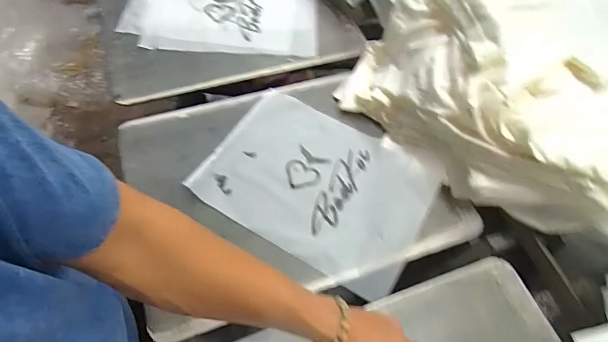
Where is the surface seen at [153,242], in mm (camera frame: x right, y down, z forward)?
(-139, 65, 360)

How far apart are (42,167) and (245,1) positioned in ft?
2.57

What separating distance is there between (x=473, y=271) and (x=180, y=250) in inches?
18.35

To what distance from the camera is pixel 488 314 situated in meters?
0.57

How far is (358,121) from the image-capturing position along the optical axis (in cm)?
76.6

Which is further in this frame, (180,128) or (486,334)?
(180,128)

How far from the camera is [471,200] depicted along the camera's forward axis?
0.65 m

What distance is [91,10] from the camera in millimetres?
2000

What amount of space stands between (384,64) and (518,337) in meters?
0.51

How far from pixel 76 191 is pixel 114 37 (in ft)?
2.21

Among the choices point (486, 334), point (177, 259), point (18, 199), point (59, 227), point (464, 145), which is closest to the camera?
point (18, 199)

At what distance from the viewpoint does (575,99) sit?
58.1 cm

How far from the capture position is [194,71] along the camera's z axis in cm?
82.3

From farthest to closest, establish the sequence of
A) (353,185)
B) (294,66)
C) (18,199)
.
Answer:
(294,66)
(353,185)
(18,199)

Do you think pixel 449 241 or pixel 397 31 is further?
pixel 397 31

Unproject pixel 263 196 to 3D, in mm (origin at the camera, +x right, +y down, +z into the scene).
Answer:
(-70, 44, 677)

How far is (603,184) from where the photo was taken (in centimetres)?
52.4

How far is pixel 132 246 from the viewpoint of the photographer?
35.2 cm

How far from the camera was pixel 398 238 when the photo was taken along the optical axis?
0.62 meters

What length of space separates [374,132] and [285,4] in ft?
1.39

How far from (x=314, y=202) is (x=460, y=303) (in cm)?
27.3

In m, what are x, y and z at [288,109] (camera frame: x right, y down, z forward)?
(-0.030, -0.120, 0.769)
